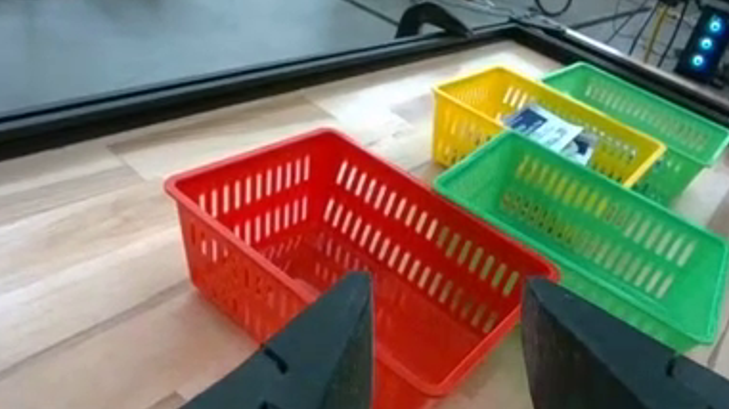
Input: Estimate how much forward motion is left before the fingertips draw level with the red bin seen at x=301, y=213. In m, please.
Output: 0.245 metres
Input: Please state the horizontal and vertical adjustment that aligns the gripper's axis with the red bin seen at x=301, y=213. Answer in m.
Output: left 0.068 metres and down 0.082 metres
